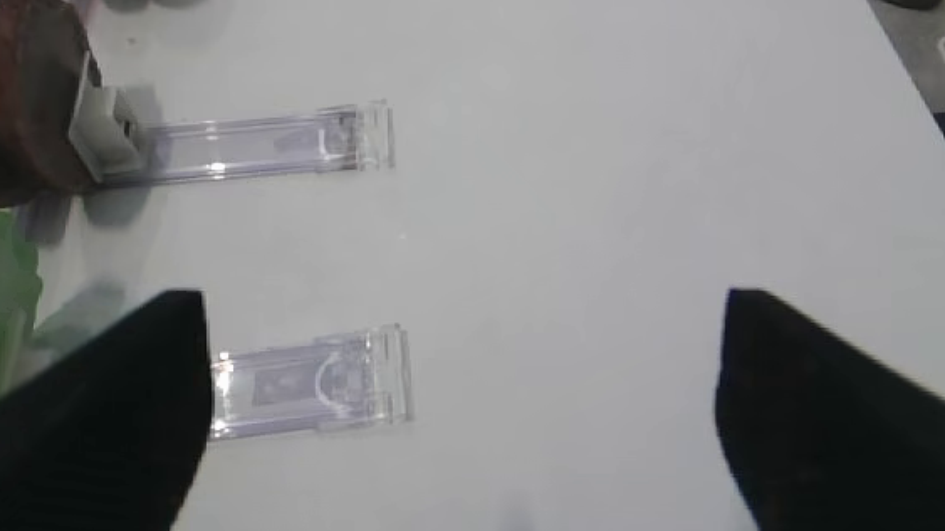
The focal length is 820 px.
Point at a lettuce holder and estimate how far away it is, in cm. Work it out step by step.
Position in the image: (311, 383)
Edge pixels: (304, 345), (314, 428)
Size in pixels = √((314 - 304)² + (428 - 345)²) = 84 px
Physical size ≈ 3.2 cm
Depth = focal length · physical size / size in pixels = 820 · 3.2 / 84 = 31.2 cm
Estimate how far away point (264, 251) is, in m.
0.346
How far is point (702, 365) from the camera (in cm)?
32.2
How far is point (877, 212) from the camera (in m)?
0.371
